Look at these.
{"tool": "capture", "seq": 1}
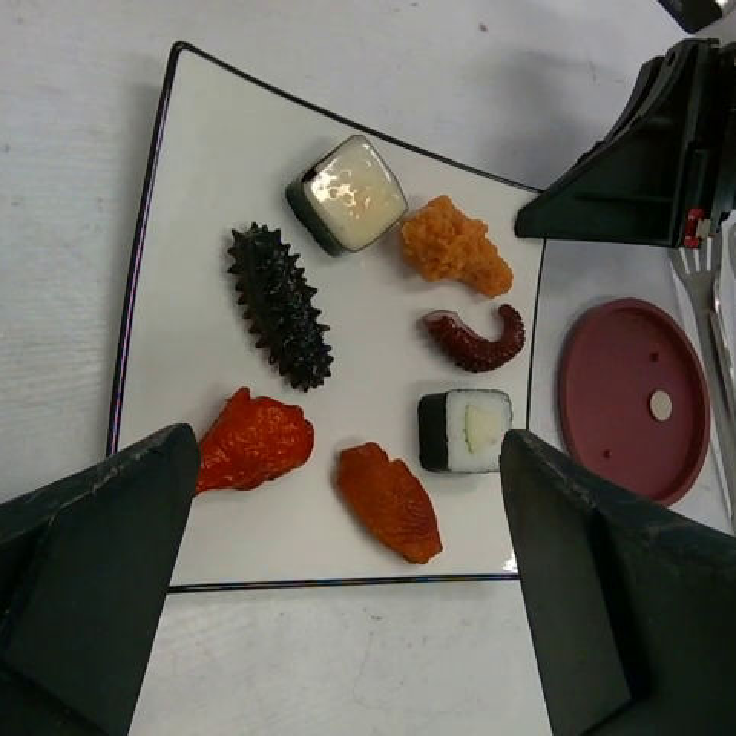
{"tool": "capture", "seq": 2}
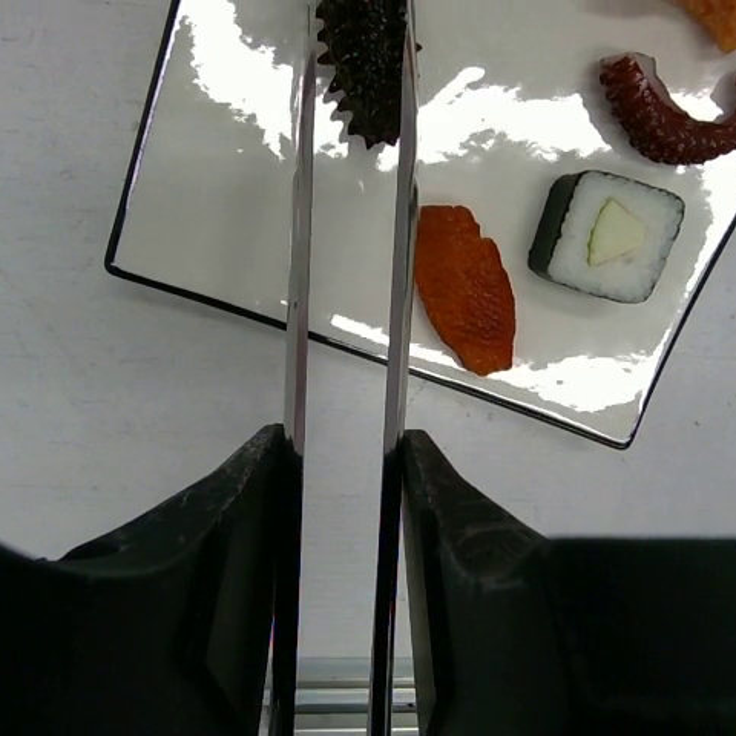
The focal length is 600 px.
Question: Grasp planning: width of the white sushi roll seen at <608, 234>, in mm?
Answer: Somewhere near 46mm.

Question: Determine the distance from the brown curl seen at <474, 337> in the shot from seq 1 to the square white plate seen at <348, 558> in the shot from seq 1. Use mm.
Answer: About 128mm, straight-line.

